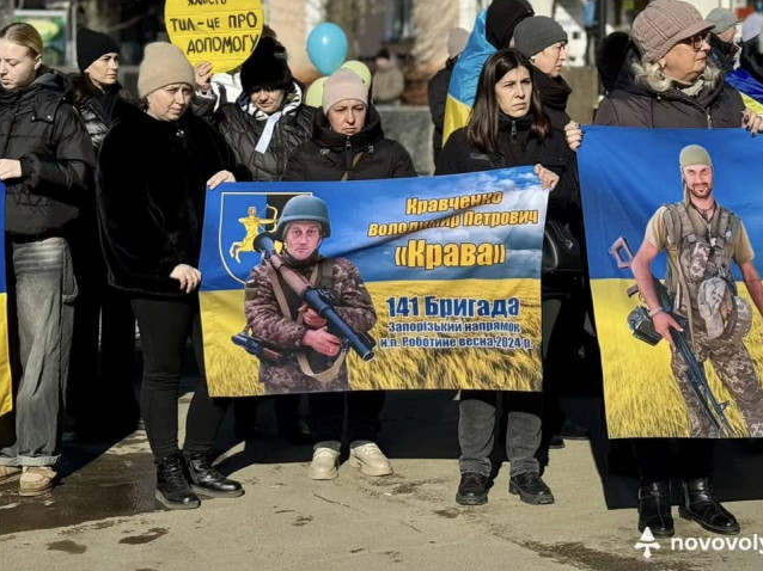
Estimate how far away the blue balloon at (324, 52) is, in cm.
1060.9
